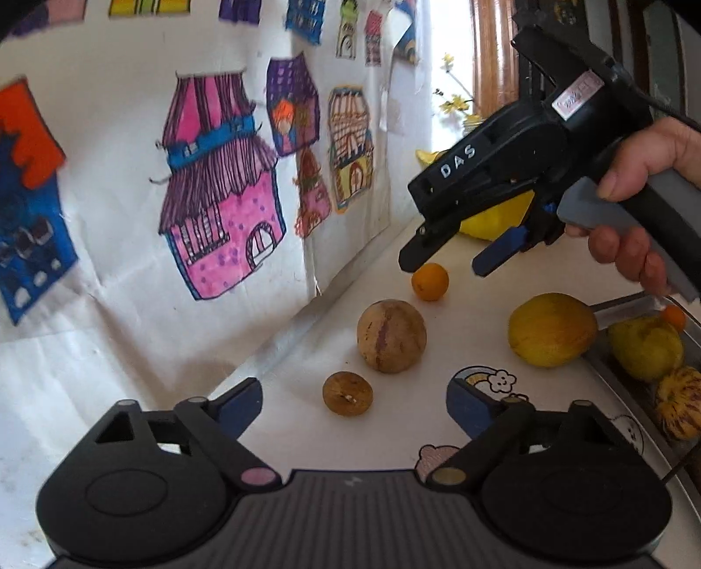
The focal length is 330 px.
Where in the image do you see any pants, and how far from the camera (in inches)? Not in frame.
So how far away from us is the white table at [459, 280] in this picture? 12.4 inches.
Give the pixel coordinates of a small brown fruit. [347, 393]
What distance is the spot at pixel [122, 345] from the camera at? 4.2 inches.
